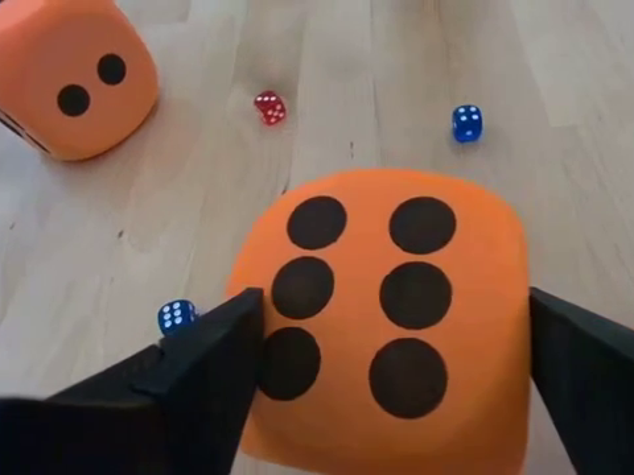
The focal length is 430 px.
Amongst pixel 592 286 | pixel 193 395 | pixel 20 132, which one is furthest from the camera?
pixel 20 132

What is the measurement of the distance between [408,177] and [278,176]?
0.136 m

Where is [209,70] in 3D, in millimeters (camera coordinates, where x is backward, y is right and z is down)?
(-301, -73, -115)

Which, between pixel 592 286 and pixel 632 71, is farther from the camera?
pixel 632 71

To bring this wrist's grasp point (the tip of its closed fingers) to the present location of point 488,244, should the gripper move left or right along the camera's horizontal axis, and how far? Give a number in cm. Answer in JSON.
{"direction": "right", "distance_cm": 2.0}

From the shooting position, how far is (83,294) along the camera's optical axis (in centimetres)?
22.5

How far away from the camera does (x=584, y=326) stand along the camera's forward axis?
77 mm

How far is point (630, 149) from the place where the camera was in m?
0.202

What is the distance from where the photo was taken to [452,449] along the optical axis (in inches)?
3.31

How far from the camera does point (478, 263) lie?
3.82 inches

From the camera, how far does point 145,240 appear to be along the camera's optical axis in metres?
0.235

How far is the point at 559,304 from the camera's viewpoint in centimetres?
9.0

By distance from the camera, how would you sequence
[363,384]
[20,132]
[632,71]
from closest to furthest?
1. [363,384]
2. [632,71]
3. [20,132]

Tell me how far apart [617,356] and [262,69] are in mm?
274

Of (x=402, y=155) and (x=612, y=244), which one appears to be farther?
(x=402, y=155)

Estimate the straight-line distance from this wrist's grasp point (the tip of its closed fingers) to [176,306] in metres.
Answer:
0.121

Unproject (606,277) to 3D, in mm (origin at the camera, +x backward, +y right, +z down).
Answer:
(-174, 125, 17)

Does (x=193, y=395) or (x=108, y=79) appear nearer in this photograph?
(x=193, y=395)

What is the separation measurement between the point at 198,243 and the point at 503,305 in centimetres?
16.9

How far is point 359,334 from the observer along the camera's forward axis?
0.318 ft

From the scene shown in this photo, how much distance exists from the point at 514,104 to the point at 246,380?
21.5 cm

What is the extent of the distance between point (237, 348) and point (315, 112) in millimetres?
198

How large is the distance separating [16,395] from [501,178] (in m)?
0.248

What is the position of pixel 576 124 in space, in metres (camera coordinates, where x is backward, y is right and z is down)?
(-0.216, 0.138, -0.060)

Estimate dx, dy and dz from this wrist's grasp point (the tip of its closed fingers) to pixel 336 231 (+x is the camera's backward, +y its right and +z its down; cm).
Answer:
(-0.2, -1.5, -1.9)

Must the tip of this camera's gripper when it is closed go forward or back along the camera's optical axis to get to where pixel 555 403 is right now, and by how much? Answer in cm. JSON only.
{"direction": "back", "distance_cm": 2.2}

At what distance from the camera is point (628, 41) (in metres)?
0.239
